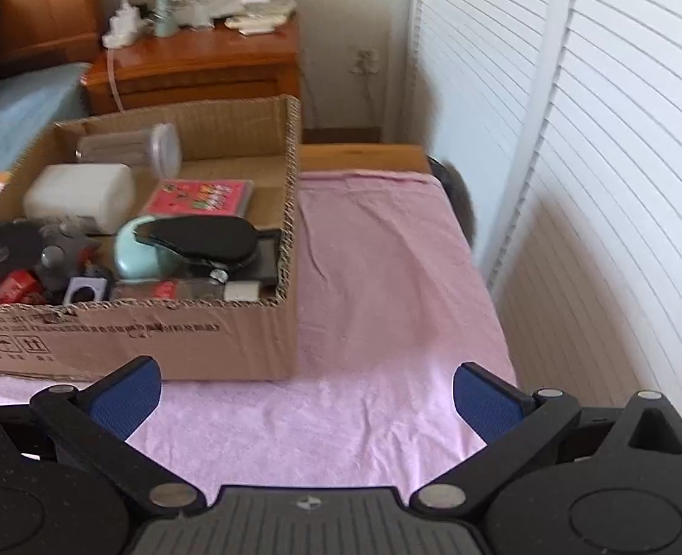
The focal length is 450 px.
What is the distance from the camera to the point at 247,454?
24.3 cm

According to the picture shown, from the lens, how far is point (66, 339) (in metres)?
0.229

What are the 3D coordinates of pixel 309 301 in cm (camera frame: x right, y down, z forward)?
(-2.2, 1.7, 32.2)

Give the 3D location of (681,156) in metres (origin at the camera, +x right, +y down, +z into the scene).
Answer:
(0.289, -0.096, 0.295)

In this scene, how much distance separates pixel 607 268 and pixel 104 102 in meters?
0.968

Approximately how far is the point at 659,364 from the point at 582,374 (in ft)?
0.457

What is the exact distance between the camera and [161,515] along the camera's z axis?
0.052 meters

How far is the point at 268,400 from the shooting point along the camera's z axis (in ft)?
0.877

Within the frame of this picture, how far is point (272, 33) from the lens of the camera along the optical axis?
911mm

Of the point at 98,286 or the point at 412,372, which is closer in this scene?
the point at 98,286

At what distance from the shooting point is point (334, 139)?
1436 mm

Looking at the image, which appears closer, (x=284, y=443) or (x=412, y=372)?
(x=284, y=443)

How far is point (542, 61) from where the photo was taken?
48.6cm

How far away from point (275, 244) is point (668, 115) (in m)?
0.351

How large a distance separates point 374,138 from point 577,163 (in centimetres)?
106.1

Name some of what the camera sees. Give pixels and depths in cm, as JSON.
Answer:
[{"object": "mint round case", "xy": [135, 254], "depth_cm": 29.5}, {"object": "pink cloth", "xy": [385, 279], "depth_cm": 33.7}]

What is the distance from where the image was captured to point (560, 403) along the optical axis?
3.37 inches
